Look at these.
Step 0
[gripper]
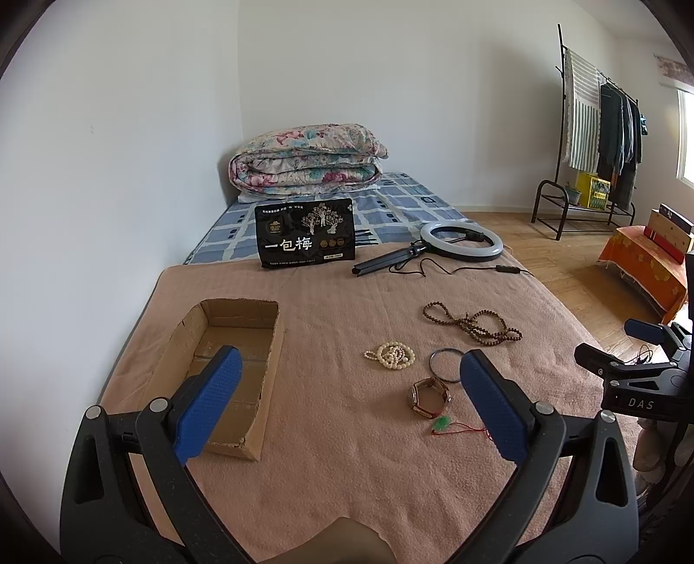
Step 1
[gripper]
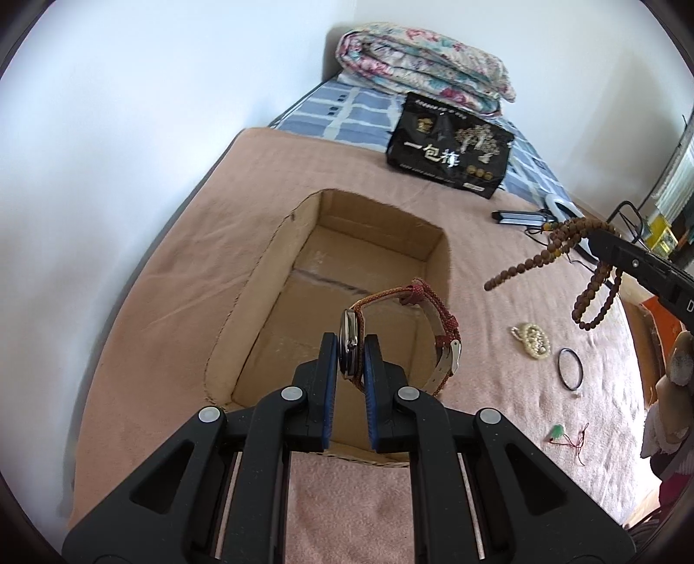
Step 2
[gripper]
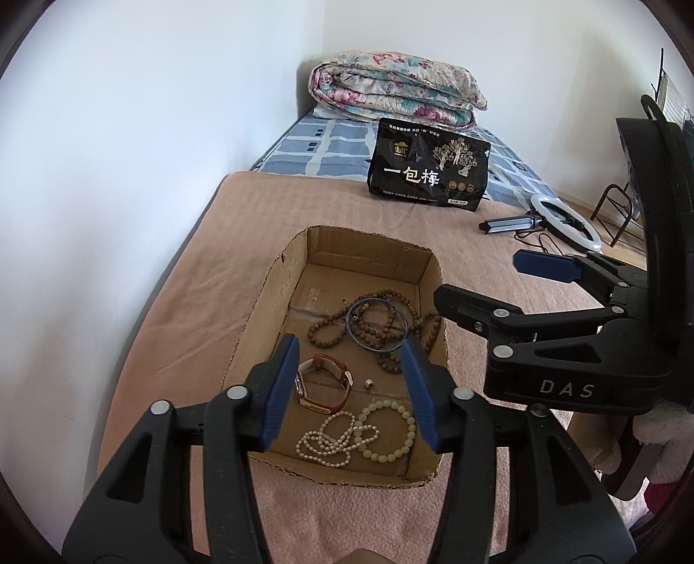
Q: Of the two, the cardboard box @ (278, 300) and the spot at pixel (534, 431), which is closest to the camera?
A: That would be the spot at pixel (534, 431).
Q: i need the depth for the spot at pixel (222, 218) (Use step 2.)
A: The depth is 41.4 cm.
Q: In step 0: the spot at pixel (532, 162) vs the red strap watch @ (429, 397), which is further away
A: Farther: the spot at pixel (532, 162)
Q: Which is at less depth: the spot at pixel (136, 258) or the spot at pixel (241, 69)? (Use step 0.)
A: The spot at pixel (136, 258) is the nearer one.
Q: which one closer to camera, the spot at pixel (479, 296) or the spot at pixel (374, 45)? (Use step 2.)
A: The spot at pixel (479, 296) is closest.
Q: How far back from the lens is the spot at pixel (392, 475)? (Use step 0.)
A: It's 24.5 cm away.
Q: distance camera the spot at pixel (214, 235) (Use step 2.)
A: About 38.6 cm from the camera.
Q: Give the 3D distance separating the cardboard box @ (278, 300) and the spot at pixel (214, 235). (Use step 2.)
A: Roughly 19.5 cm in a straight line.
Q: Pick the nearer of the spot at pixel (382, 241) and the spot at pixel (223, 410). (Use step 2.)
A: Pretty sure it's the spot at pixel (223, 410).
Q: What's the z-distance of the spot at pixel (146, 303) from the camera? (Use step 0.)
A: Looks like 51.9 cm.
